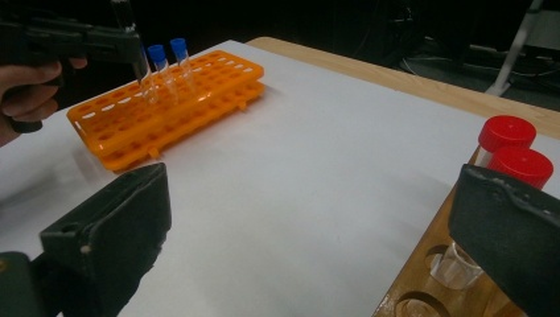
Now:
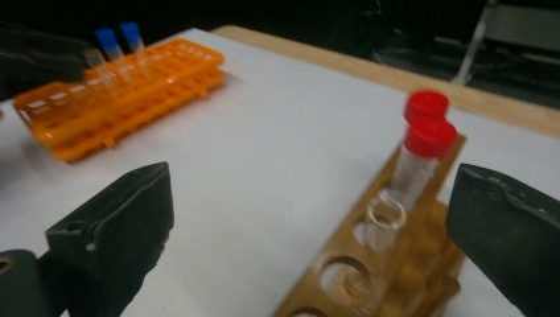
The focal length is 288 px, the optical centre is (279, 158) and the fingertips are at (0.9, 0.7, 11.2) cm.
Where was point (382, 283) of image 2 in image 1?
out of view
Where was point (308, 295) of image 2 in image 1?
out of view
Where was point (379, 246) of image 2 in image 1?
[456, 283]
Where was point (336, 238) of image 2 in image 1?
[408, 271]
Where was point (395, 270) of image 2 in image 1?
[479, 312]
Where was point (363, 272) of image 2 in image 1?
[441, 312]
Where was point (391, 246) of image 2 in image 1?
[470, 284]
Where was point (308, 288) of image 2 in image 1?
out of view
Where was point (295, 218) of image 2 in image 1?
[344, 240]
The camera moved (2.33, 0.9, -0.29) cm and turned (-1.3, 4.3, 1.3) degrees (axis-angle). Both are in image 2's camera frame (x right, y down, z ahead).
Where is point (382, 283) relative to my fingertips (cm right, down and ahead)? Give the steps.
In image 1: out of view, so can't triangulate
Depth ≈ 12.7 cm
Right of the camera = (x - centre x) * depth / focal length = (382 - 279) * 12.7 / 288 = 4.5 cm
Down from the camera = (y - centre y) * depth / focal length = (283 - 158) * 12.7 / 288 = 5.5 cm
From the fingertips = (right, down, depth) - fingertips = (4.5, 5.5, 12.7) - (0.9, 0.7, 11.2) = (3.6, 4.8, 1.5) cm
Between the fingers? no
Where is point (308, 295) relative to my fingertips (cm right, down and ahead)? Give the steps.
In image 1: out of view, so can't triangulate
Depth ≈ 12.5 cm
Right of the camera = (x - centre x) * depth / focal length = (308 - 279) * 12.5 / 288 = 1.3 cm
Down from the camera = (y - centre y) * depth / focal length = (295 - 158) * 12.5 / 288 = 5.9 cm
From the fingertips = (right, down, depth) - fingertips = (1.3, 5.9, 12.5) - (0.9, 0.7, 11.2) = (0.4, 5.2, 1.3) cm
Between the fingers? no
